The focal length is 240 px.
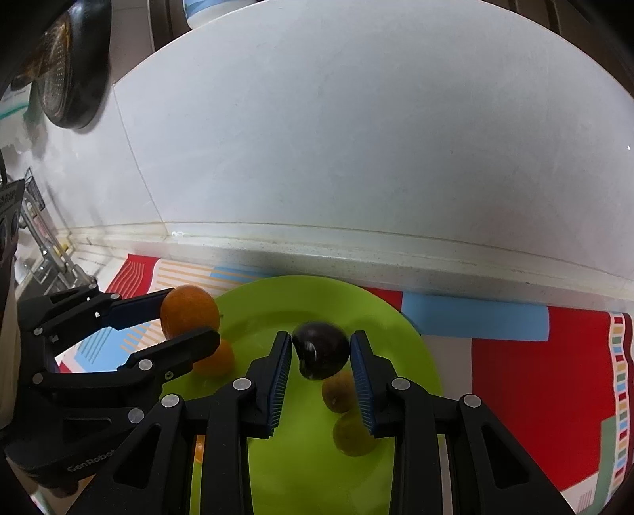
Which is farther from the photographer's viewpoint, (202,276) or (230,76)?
(202,276)

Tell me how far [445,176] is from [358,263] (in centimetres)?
9.7

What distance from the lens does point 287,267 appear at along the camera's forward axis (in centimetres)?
22.1

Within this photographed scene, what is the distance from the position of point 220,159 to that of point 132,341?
213mm

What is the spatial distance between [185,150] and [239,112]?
0.069m

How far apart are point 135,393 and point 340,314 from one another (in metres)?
0.154

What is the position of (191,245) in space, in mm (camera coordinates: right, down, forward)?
(-143, -30, 242)

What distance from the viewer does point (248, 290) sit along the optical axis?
0.212 m

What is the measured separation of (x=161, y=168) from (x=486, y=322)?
1.108 feet

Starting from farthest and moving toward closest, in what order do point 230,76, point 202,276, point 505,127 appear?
1. point 202,276
2. point 230,76
3. point 505,127

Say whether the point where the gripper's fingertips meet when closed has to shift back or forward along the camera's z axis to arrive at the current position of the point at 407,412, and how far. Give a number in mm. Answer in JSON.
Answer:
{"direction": "back", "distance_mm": 66}

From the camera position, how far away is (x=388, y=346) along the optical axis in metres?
0.167

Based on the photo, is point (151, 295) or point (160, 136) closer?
point (151, 295)

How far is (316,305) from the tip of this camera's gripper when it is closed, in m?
0.071

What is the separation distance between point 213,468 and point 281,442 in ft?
0.377

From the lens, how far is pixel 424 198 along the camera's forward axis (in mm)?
157

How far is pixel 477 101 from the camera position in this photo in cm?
9.5

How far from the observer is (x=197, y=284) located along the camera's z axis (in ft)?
0.794

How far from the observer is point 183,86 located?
0.126 metres

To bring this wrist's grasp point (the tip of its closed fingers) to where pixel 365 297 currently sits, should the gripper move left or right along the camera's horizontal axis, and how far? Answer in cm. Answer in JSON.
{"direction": "right", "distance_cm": 3.5}

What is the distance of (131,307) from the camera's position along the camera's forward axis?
0.115m

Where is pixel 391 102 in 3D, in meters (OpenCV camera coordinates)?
(0.042, -0.101, 0.115)

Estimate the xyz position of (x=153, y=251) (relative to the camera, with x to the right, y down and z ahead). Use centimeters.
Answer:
(-22.5, -2.8, 27.1)

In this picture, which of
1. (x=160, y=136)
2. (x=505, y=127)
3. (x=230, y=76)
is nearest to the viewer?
(x=505, y=127)

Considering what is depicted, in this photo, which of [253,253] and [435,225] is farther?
[253,253]

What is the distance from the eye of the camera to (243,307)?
0.204 m

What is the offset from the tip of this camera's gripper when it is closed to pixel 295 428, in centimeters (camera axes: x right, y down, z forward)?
(-1.9, 7.0, 1.2)
